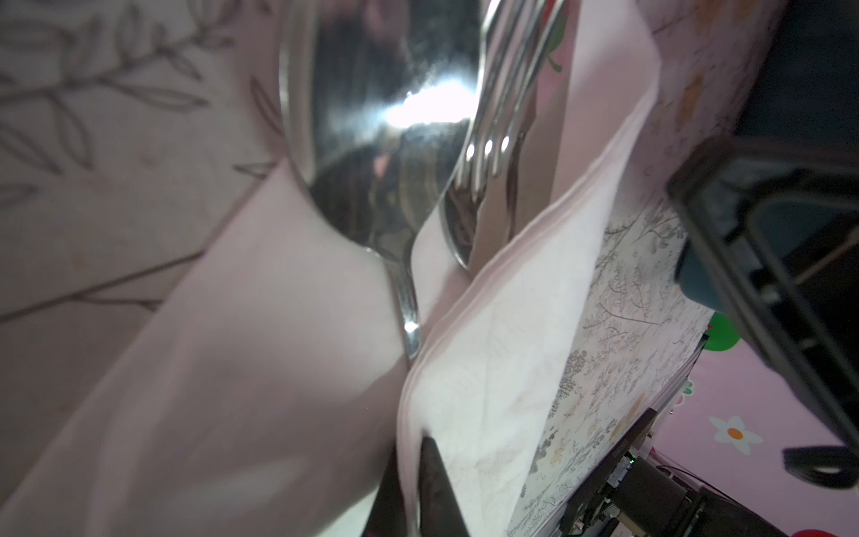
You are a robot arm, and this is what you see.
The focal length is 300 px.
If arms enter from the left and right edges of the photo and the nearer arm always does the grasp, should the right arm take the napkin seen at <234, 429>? no
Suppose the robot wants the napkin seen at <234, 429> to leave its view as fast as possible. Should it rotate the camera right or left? right
